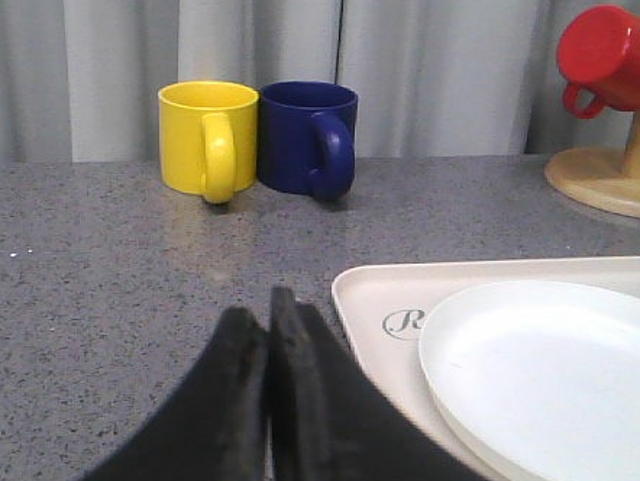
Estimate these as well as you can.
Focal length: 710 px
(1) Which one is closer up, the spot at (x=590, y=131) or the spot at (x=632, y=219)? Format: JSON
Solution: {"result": "spot at (x=632, y=219)"}
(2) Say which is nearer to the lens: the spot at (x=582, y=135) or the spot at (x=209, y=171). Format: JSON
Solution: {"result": "spot at (x=209, y=171)"}
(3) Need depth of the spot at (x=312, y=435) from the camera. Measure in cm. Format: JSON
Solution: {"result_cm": 8.4}
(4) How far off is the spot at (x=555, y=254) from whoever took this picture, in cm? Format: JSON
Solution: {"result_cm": 55.5}
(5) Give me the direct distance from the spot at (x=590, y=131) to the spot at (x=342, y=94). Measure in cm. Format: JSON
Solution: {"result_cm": 28.2}
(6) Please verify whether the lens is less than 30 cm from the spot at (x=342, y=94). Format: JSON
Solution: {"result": false}
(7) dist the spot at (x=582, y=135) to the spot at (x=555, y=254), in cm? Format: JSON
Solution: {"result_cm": 25.7}
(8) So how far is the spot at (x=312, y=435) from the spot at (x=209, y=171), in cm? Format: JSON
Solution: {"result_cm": 49.3}
